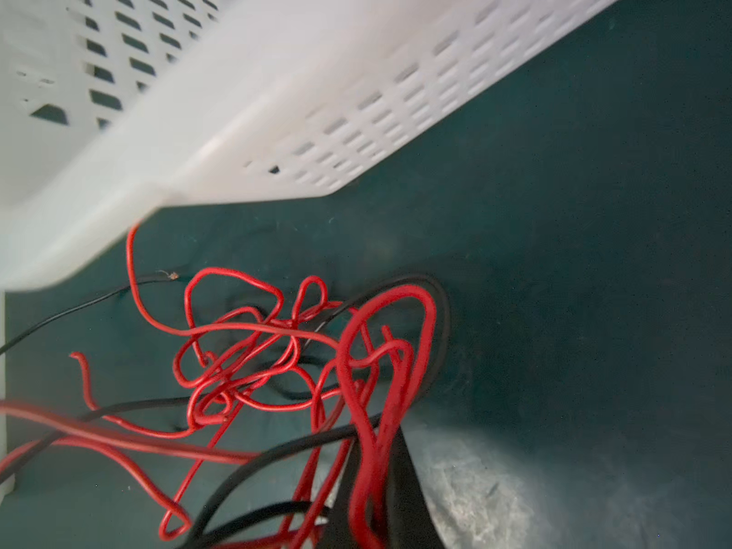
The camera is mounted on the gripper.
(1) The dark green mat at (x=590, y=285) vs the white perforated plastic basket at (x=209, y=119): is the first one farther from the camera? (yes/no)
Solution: Yes
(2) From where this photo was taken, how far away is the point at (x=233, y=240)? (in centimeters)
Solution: 17.3 centimeters.
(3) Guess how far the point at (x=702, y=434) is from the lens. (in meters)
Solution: Depth: 0.095 meters.
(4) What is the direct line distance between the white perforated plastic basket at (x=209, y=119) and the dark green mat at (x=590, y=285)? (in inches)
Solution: 4.9 inches or so.
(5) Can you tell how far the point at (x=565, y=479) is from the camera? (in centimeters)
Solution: It's 10.9 centimeters away.
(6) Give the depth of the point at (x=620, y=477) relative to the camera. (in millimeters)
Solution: 103 millimeters from the camera.
